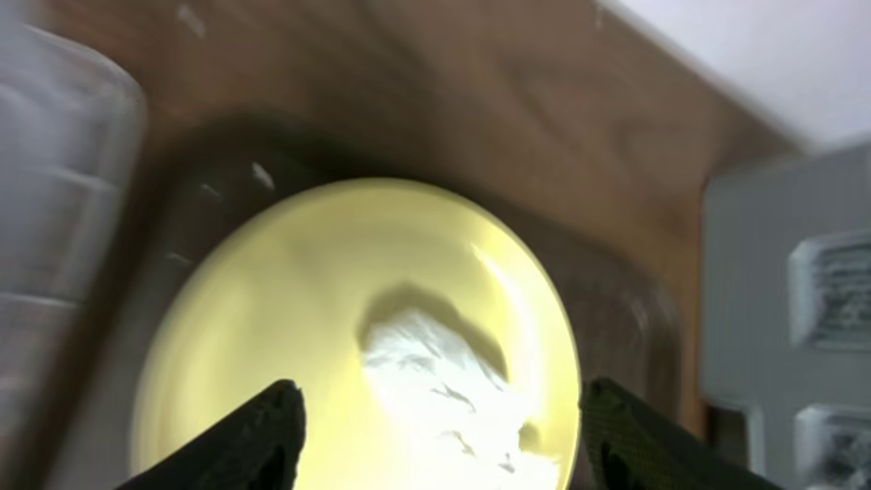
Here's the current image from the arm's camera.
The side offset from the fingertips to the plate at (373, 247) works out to 0.029 m left.
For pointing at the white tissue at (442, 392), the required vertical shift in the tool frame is down.
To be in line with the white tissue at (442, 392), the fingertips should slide 0.002 m right.
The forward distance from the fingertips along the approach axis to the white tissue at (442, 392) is 0.083 m.
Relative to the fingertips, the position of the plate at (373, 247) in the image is higher.
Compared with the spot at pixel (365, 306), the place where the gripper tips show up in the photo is lower.
